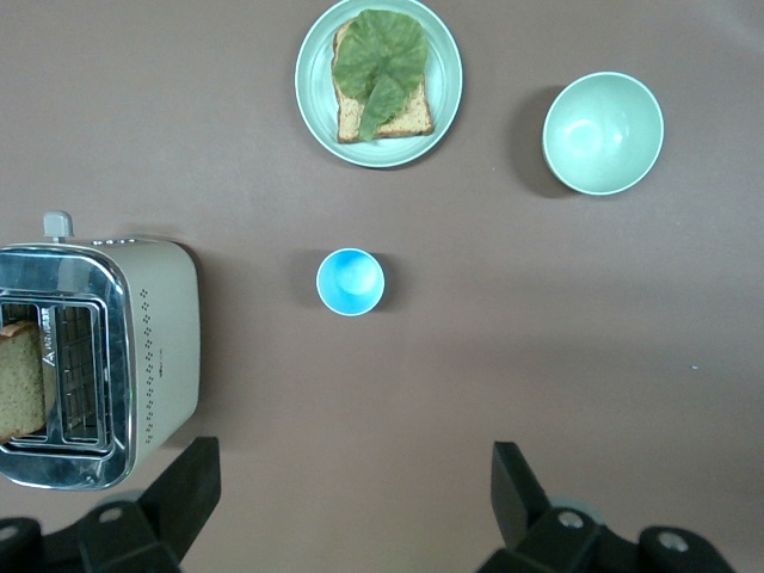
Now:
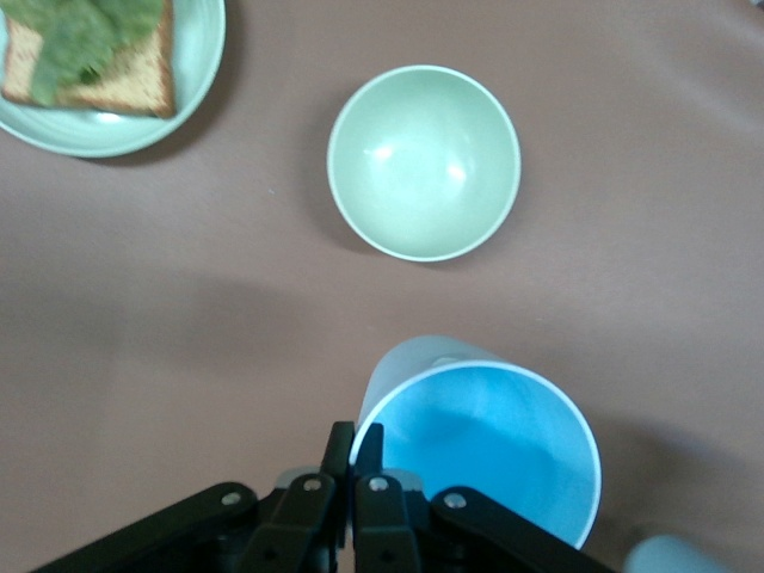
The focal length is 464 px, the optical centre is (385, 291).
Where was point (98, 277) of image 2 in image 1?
[394, 240]
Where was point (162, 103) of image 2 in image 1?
[429, 125]
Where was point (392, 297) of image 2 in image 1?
[577, 224]
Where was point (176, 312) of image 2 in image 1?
[443, 254]
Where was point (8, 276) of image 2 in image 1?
[342, 248]
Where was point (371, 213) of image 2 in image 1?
[564, 170]
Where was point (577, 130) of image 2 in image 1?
[691, 90]
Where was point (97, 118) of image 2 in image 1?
[381, 142]
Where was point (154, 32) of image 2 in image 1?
[420, 84]
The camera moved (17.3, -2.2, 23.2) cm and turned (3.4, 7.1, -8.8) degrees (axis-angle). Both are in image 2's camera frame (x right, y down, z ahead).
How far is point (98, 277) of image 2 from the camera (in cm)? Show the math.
Match in image 1: (394, 240)
Lens distortion: small
Corrected for the turn = (394, 240) rotated by (-3.4, -7.1, 8.8) degrees = (342, 265)
Shift in x = 342 − 98 = 244 px
Pixels from centre = 342 − 385 = -43 px
Depth = (focal length × move right − pixels from centre × move ahead) / shift = (464 × 17.3 − (-43) × 23.2) / 244 = (8027.2 − (-997.6)) / 244 = 9024.8 / 244 = 37.0 cm
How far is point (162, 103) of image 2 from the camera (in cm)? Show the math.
Match in image 1: (429, 125)
Lens distortion: small
Corrected for the turn = (429, 125) rotated by (-3.4, -7.1, 8.8) degrees = (393, 160)
Shift in x = 393 − 162 = 231 px
Pixels from centre = 393 − 385 = 8 px
Depth = (focal length × move right − pixels from centre × move ahead) / shift = (464 × 17.3 − 8 × 23.2) / 231 = (8027.2 − 185.6) / 231 = 7841.6 / 231 = 33.9 cm
